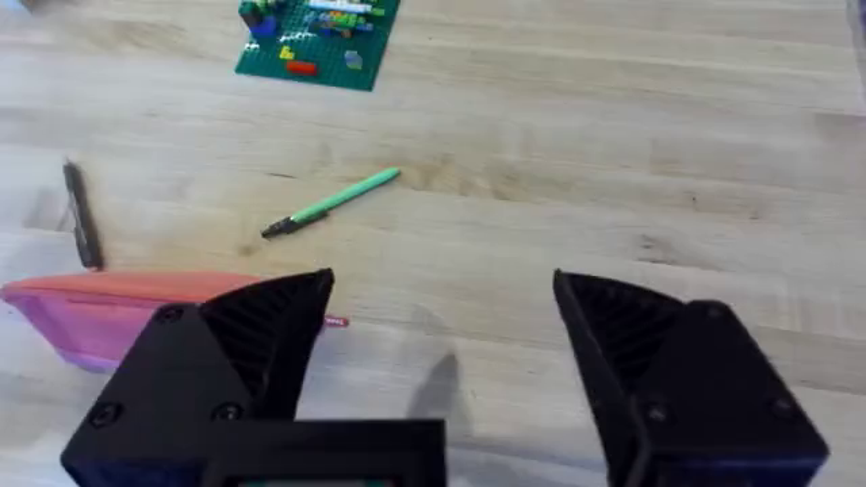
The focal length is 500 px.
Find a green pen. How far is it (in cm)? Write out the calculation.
Pixel: (332, 203)
Opposite edges: (264, 237), (400, 170)
Size in the image = √((400 − 264)² + (237 − 170)²) = 152 px
Physical size ≈ 14.7 cm
Distance from the camera = focal length × physical size ÷ size in the image = 500 × 14.7 ÷ 152 = 48.4 cm
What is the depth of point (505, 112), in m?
0.520
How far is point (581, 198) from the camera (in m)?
0.478
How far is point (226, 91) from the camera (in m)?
0.553
